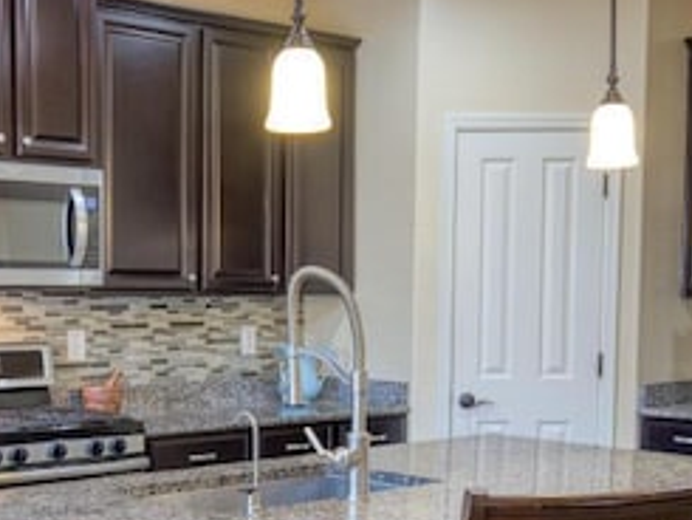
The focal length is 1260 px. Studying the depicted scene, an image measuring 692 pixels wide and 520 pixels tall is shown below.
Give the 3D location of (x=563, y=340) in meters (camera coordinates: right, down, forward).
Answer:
(0.88, 0.34, 5.24)

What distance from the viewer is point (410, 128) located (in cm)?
525

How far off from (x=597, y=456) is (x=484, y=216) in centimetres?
194

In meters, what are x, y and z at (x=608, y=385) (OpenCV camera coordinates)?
(1.05, 0.51, 5.20)

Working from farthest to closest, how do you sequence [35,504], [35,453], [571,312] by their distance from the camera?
[571,312], [35,453], [35,504]

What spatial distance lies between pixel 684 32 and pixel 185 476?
340 centimetres

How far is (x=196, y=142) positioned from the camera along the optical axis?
4.85 meters

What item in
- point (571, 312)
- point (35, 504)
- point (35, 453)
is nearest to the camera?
point (35, 504)

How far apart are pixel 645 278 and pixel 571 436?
70 cm

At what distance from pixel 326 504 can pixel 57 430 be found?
62.2 inches

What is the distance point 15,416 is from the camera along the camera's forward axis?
4141 mm

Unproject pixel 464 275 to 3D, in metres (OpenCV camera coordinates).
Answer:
(0.48, 0.07, 5.23)

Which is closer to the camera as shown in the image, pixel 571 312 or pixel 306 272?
pixel 306 272

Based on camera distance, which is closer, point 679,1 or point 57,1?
point 57,1

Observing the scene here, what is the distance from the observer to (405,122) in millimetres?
5263

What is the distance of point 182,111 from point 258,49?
0.49m

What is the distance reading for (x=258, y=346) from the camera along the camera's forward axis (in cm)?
539

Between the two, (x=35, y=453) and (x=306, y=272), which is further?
(x=35, y=453)

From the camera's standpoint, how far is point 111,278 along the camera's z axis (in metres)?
4.53

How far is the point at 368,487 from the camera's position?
281 centimetres

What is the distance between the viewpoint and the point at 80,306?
4.73 m

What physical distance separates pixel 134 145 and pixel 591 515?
3190 millimetres

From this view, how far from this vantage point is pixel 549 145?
5.24 meters
